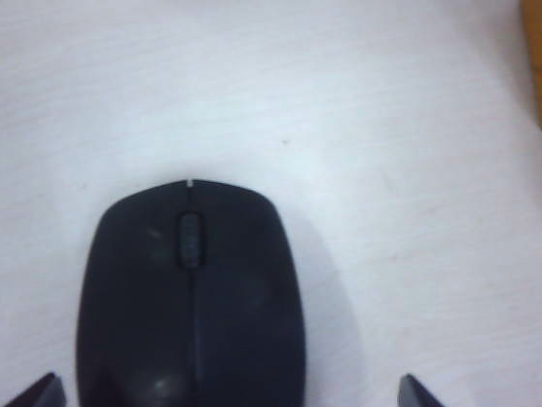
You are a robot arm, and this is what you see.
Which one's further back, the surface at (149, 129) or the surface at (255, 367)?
the surface at (149, 129)
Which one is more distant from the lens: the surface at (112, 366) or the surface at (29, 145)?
the surface at (29, 145)
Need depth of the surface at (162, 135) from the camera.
16.4 cm
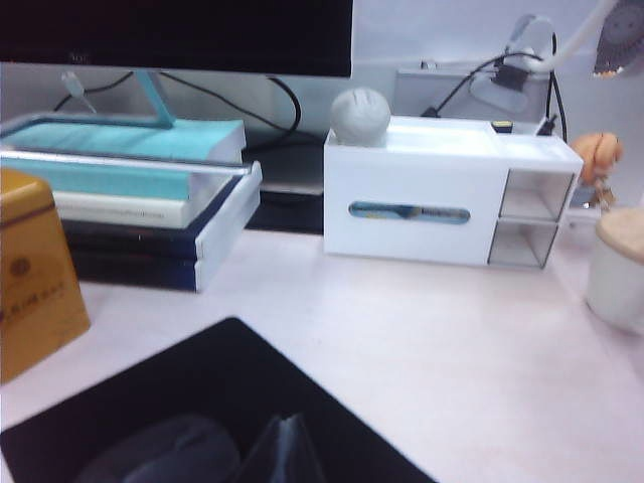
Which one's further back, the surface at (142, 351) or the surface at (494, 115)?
the surface at (494, 115)
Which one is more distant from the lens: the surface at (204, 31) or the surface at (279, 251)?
the surface at (279, 251)
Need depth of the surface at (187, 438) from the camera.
26.2 cm
